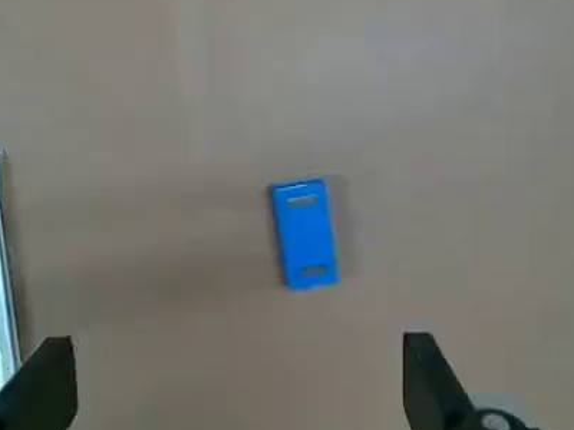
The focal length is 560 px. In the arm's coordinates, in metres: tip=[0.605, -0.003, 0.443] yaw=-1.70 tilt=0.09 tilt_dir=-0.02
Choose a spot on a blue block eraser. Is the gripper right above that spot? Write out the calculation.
Blue block eraser: at (299, 201)
Going straight down, the gripper lands at: (272, 183)
Gap right in the image ≈ 0.027 m
Gap up in the image ≈ -0.016 m
Image right, in the arm's axes = (cos(yaw), sin(yaw)) = (cos(-1.70), sin(-1.70)) = (-0.129, -0.992)
Image up, in the arm's axes = (-sin(yaw), cos(yaw)) = (0.992, -0.129)
Move = gap right * image right + gap up * image up = 0.027 * (-0.129, -0.992) + (-0.016) * (0.992, -0.129) = (-0.019, -0.025) m
Target = tip + move = (0.605, -0.003) + (-0.019, -0.025) = (0.586, -0.028) m
Distance to move = sqrt((-0.019)^2 + (-0.025)^2) = 0.031 m
Lined up (within 0.02 m)? 0.031 >= 0.02, so no
